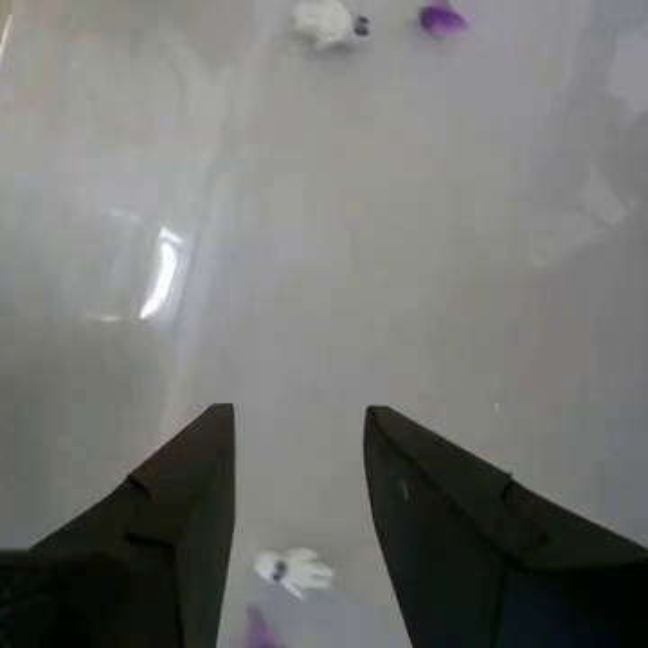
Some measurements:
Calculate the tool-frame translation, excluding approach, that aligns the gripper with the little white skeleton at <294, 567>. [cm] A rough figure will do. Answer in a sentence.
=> The in-plane displacement from the gripper axis to the little white skeleton at <294, 567> amounts to 1 cm to the right and 13 cm down.
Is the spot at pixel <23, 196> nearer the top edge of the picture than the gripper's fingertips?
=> Yes.
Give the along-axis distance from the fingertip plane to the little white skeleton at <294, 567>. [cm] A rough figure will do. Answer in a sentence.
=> The forward offset of the little white skeleton at <294, 567> from the gripper's fingertips along the tool axis is 11 cm.
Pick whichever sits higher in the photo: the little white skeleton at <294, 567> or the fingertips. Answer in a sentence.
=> The fingertips are higher in the photo.
